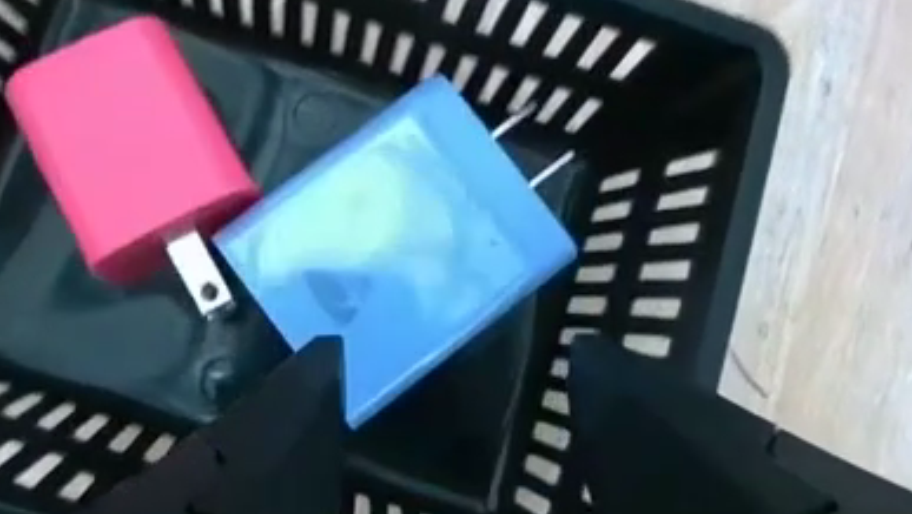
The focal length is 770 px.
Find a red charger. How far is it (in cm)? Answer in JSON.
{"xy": [137, 161], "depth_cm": 13.8}
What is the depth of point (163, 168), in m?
0.14
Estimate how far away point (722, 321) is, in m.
0.12
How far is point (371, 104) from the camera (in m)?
0.18
